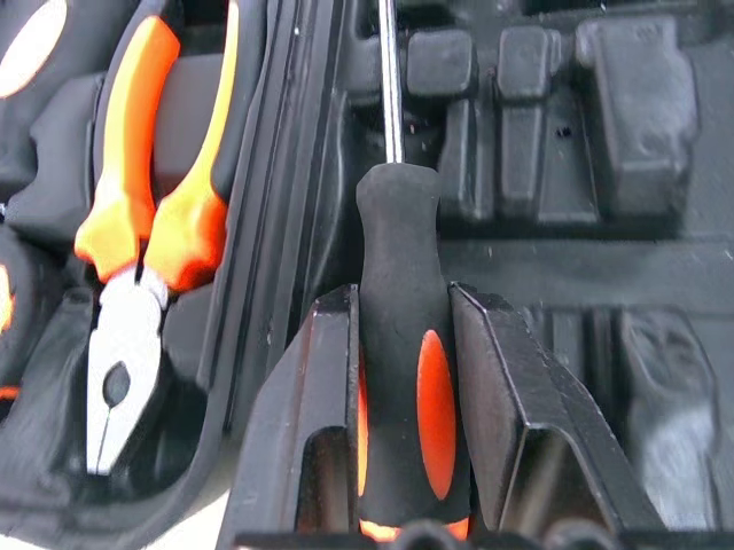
Prompt: How far are the thin screwdriver at column 399, row 378 and the surface at column 645, row 356 from each other? Use a full sentence.
Response: The thin screwdriver at column 399, row 378 and the surface at column 645, row 356 are 4.9 centimeters apart.

Prompt: Which is closer to the camera if you compare the surface at column 52, row 355 and the thin screwdriver at column 399, row 378? Use a full sentence.
Response: Between the surface at column 52, row 355 and the thin screwdriver at column 399, row 378, the one closer to the camera is the thin screwdriver at column 399, row 378.

Prompt: What is the true 3D distance from the surface at column 43, row 234 to the surface at column 101, row 117? Use a full sentence.
Response: In the real scene, the surface at column 43, row 234 and the surface at column 101, row 117 are separated by 3.9 centimeters, point to point.

Prompt: I'd like to know how much farther the surface at column 101, row 117 is than the surface at column 645, row 356 from where the camera is. Use a full sentence.
Response: With the surface at column 645, row 356 set to zero depth, the surface at column 101, row 117 sits at 4.5 centimeters.

Prompt: Depth to the surface at column 233, row 198, please. Use a full sentence.
Response: The surface at column 233, row 198 lies at roughly 11.1 centimeters from the camera.

Prompt: Say the depth of the surface at column 51, row 507. Use a full sentence.
Response: The range from the camera to the surface at column 51, row 507 is 10.4 centimeters.

Prompt: What's the depth to the surface at column 186, row 146? Use a full sentence.
Response: Along the camera's viewing axis, the surface at column 186, row 146 is 13.0 centimeters out.

Prompt: Find the distance between the surface at column 43, row 234 and the camera. Use a full sentence.
Response: In this image, the depth of the surface at column 43, row 234 is roughly 13.3 centimeters.

